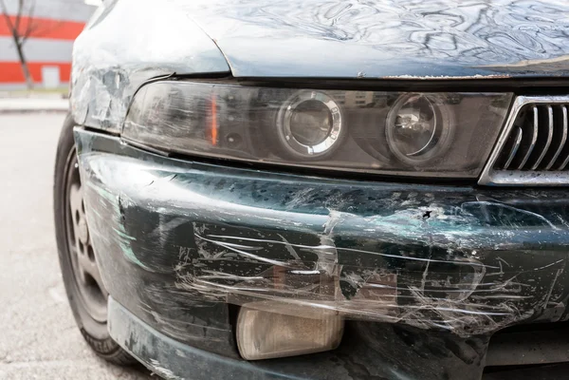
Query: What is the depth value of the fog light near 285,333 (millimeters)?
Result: Roughly 1222mm.
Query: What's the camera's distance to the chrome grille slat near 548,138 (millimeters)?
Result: Roughly 1144mm.
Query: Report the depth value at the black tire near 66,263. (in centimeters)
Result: Roughly 175.1cm.
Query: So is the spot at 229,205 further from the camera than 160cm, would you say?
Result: No.
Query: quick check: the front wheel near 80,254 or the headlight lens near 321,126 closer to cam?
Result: The headlight lens.
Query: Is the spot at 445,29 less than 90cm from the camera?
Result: No.
